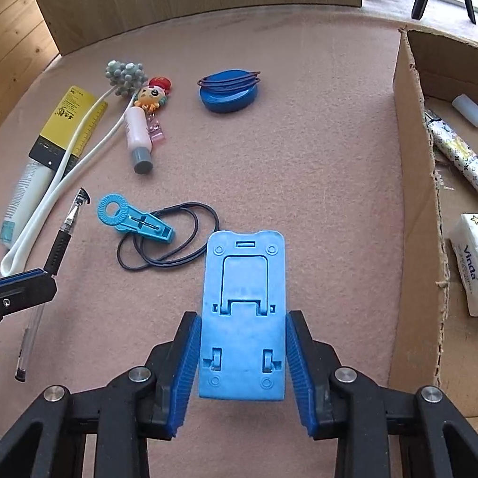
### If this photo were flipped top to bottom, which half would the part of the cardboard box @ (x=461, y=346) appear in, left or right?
Right

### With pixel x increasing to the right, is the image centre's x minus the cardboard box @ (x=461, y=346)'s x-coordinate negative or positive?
Negative

